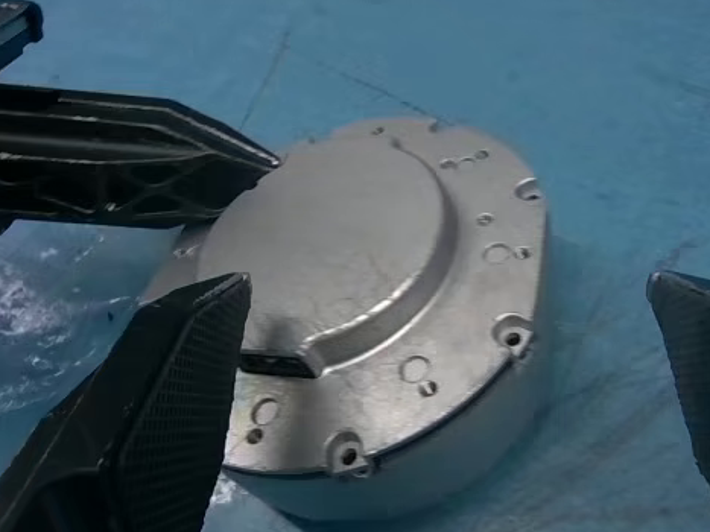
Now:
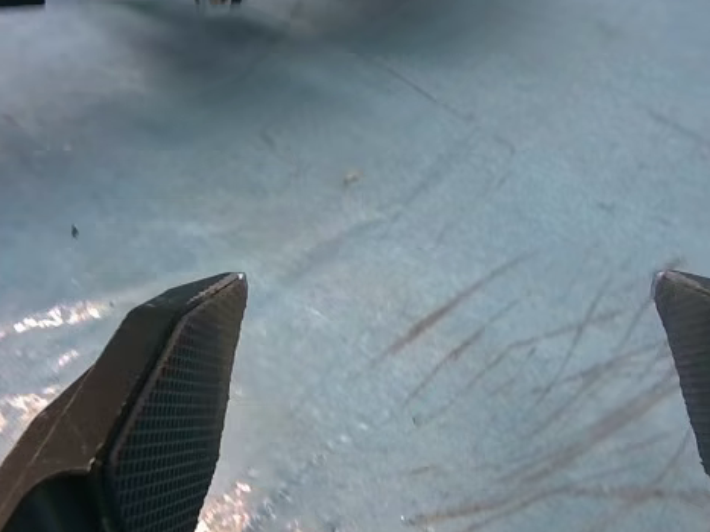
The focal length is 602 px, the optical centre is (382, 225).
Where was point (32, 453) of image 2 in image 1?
on the gripper
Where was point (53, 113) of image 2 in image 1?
hidden
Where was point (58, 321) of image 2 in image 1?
hidden
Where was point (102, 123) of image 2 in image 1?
hidden
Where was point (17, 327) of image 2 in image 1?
hidden
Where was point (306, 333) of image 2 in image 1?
hidden
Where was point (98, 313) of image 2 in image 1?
hidden
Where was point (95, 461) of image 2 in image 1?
on the gripper
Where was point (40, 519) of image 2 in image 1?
on the gripper
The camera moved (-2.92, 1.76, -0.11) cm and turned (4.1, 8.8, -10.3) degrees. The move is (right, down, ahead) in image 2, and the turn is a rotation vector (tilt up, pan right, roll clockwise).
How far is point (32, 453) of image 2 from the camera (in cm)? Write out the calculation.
Same point in image 1: it moves with the camera, so can't triangulate
Estimated depth ≈ 6.0 cm
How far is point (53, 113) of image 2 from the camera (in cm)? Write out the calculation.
Same point in image 1: hidden, so can't triangulate
Estimated depth ≈ 18.5 cm
